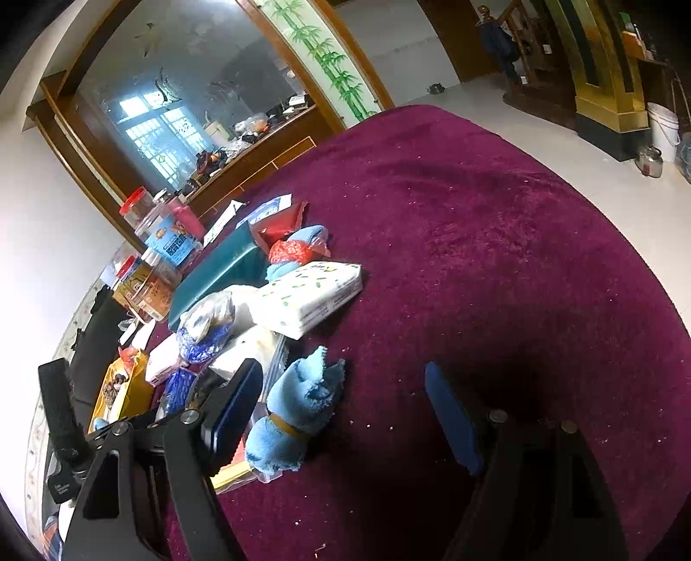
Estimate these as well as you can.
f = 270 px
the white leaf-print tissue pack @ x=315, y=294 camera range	0.17 meters
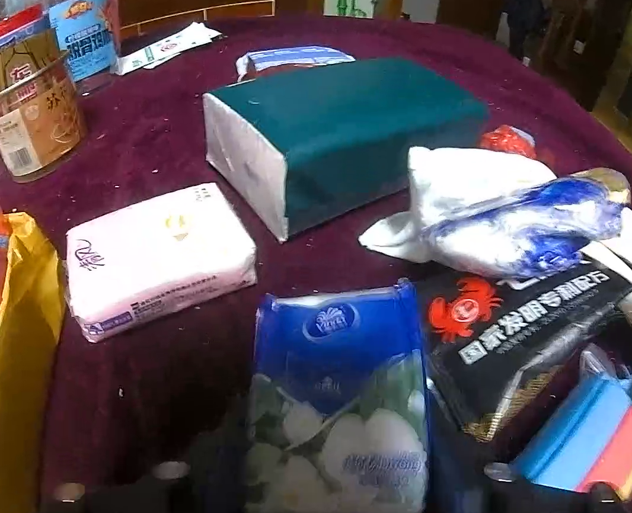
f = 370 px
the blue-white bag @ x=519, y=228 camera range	0.11 meters
